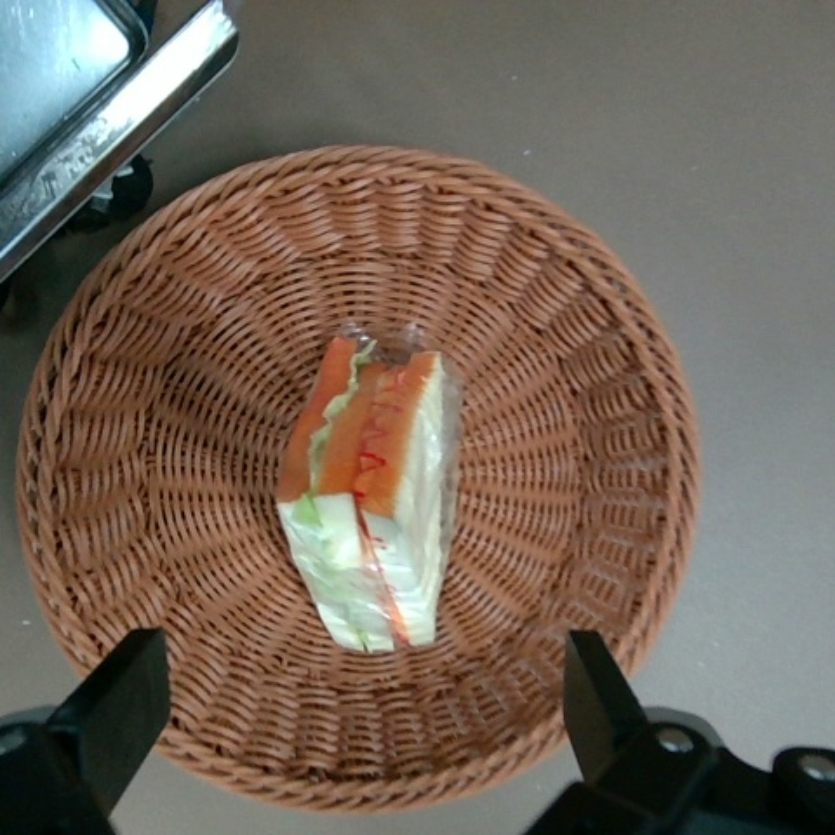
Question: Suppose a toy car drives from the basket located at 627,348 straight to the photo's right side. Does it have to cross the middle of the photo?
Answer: no

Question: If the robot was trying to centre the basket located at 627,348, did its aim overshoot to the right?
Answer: no

